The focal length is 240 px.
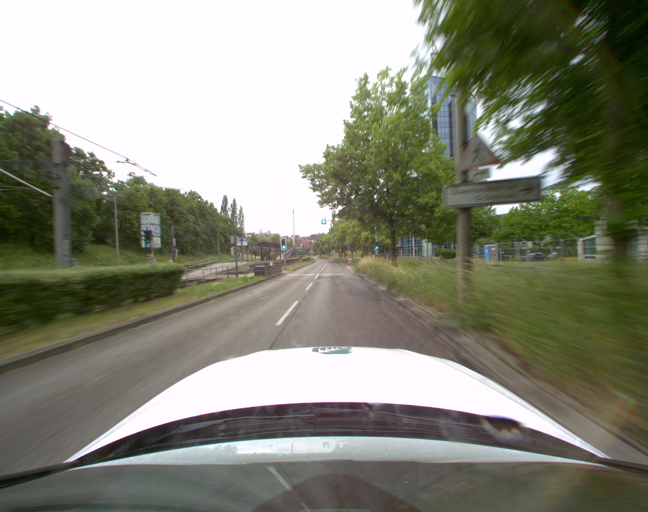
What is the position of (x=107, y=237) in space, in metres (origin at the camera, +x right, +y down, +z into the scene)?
(-41.41, -3.22, 45.41)

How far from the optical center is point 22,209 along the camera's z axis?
2510 cm

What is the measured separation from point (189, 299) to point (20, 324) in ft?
12.1

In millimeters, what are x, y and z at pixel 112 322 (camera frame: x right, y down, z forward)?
(-4913, 1528, 5508)

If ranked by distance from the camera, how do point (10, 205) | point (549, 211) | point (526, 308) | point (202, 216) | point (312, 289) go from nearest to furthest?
point (526, 308) < point (312, 289) < point (10, 205) < point (549, 211) < point (202, 216)

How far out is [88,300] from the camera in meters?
6.51

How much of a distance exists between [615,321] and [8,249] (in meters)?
41.1

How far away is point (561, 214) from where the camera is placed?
108ft

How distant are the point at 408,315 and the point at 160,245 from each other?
18122 mm

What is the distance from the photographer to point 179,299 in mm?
8657

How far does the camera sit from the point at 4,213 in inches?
917

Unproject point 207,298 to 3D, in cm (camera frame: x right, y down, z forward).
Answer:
(-442, 159, 885)

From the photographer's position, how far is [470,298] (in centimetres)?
419

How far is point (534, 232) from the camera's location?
35298mm

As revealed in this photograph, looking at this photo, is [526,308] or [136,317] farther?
[136,317]

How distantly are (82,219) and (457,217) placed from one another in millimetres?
41364

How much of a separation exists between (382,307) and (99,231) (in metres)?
48.6

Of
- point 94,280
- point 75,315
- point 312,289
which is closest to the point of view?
point 94,280

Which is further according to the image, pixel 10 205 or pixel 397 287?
pixel 10 205

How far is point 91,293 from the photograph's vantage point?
648cm

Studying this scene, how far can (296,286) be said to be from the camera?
1309cm

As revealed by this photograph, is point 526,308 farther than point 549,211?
No

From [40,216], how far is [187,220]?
3064 centimetres
